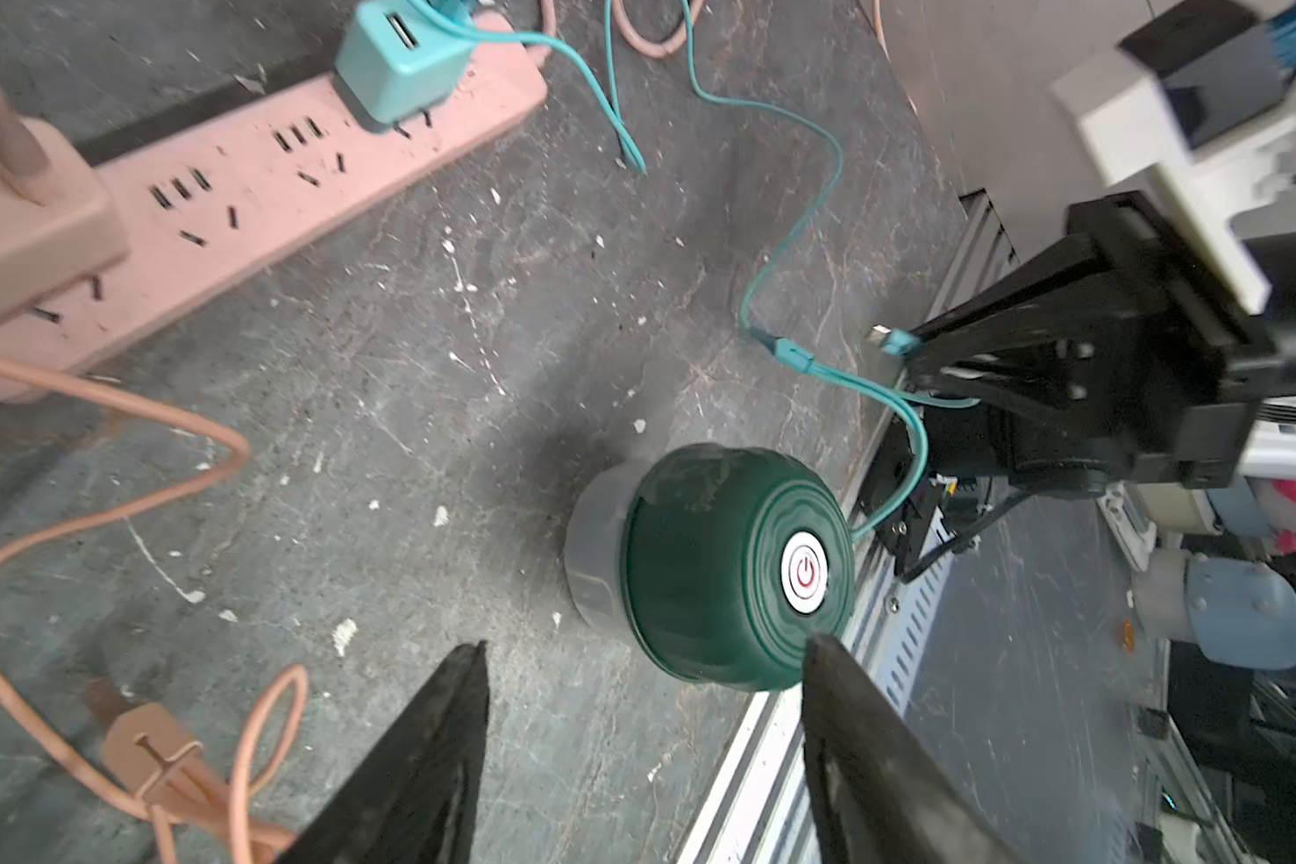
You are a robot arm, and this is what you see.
Compute the real length of the green grinder at 708,542. Answer in a sentence.
Answer:
Taking its longest dimension, the green grinder at 708,542 measures about 123 mm.
how far apart the green grinder at 708,542 and the plug at 403,60
Answer in a sentence.
Answer:
The direct distance between the green grinder at 708,542 and the plug at 403,60 works out to 186 mm.
How far off is the green grinder at 708,542 from whoever took this picture? Answer in a sentence.
Answer:
The range from the camera to the green grinder at 708,542 is 204 mm.
